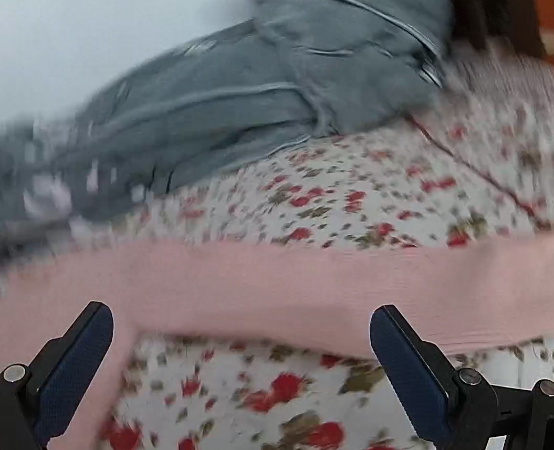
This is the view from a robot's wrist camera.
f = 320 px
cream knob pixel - Cream knob not visible.
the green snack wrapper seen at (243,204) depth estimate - No green snack wrapper in this image.
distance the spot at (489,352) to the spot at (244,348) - 5.7in.
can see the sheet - True.
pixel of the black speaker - Black speaker not visible.
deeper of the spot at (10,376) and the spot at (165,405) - The spot at (165,405).
